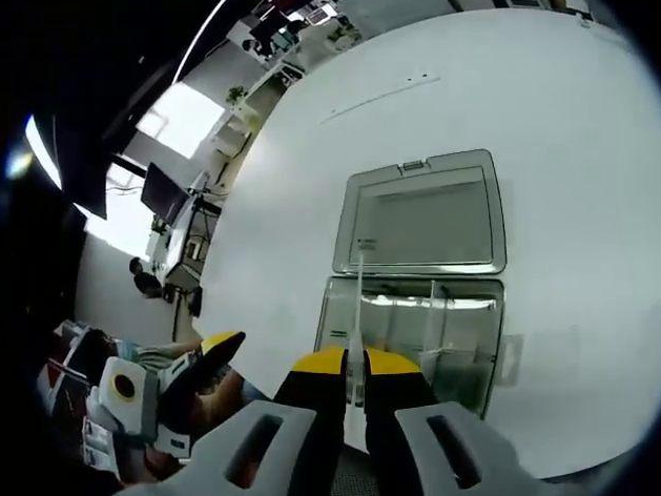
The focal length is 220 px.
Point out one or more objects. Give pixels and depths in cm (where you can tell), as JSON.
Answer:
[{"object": "box", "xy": [457, 346], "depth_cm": 15.7}, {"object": "thin pale divider", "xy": [356, 341]}, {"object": "lid", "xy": [426, 217], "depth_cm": 19.5}]

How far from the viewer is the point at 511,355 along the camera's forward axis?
3.79 inches

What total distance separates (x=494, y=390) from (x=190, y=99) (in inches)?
220.57

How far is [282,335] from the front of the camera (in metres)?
0.307

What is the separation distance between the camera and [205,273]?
0.643 m

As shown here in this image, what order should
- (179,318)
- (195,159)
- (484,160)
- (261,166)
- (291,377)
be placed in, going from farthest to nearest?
1. (195,159)
2. (179,318)
3. (261,166)
4. (484,160)
5. (291,377)

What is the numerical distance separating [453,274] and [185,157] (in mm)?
4943

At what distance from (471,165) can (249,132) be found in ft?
15.427

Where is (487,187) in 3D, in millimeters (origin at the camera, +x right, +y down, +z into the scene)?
(135, -54, 153)

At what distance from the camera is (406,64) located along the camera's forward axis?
36.5 centimetres

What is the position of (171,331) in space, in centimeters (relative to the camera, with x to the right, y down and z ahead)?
(-308.5, 156.5, 322.5)

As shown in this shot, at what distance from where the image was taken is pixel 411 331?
191 millimetres

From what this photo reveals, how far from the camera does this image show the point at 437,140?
24.5 cm

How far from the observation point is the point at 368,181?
9.55 inches

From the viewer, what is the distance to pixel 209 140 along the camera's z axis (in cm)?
380.2

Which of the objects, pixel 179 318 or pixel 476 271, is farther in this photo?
pixel 179 318

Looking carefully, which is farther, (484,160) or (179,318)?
(179,318)

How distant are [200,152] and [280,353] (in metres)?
4.836
